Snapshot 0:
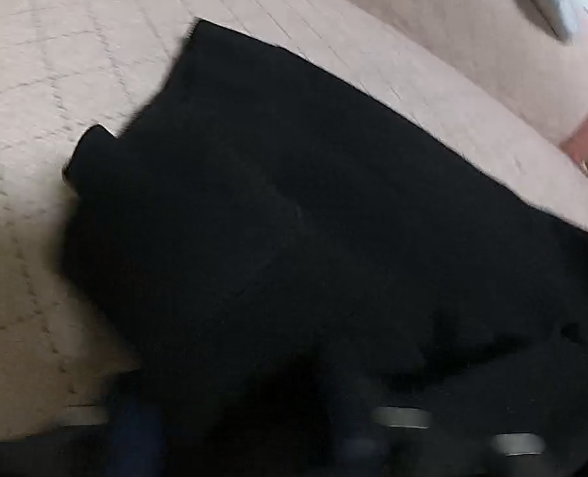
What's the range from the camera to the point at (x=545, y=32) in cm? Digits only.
46.0

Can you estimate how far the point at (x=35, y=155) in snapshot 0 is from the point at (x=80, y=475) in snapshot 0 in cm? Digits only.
13.9

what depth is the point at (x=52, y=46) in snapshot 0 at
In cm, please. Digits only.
17.7

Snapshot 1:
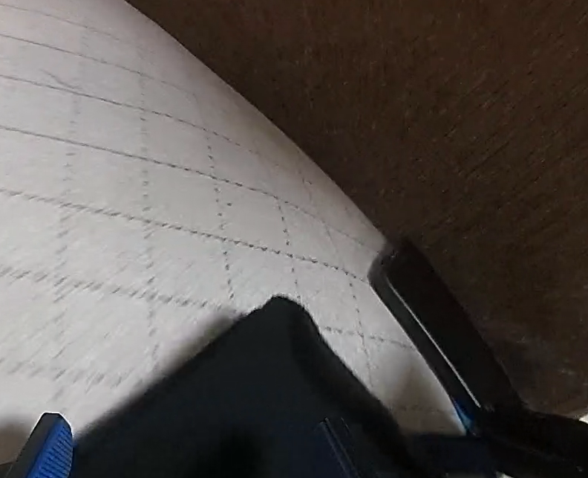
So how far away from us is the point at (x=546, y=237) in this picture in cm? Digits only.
27.7

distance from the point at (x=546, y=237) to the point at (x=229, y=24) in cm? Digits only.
26.3

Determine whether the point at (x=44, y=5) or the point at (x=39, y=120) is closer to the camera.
point at (x=39, y=120)

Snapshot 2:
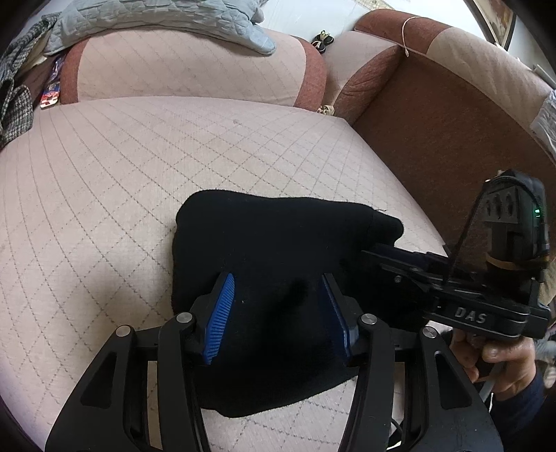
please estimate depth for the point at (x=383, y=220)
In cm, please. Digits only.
18.6

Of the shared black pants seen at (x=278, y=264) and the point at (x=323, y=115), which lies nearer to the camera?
shared black pants seen at (x=278, y=264)

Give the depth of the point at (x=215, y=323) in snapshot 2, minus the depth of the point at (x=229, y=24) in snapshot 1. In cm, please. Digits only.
-23.0

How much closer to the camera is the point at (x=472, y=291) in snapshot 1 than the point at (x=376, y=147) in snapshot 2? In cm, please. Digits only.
27.9

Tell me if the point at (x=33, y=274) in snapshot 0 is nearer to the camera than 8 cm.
no

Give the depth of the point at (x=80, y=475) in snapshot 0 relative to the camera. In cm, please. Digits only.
5.7

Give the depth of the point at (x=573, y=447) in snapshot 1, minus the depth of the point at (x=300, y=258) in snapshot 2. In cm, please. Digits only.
2.8

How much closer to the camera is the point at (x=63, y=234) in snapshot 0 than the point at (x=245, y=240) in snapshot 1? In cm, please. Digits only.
10.4

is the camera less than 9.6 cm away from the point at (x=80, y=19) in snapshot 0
no

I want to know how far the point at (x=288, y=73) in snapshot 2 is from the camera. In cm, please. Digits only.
47.6

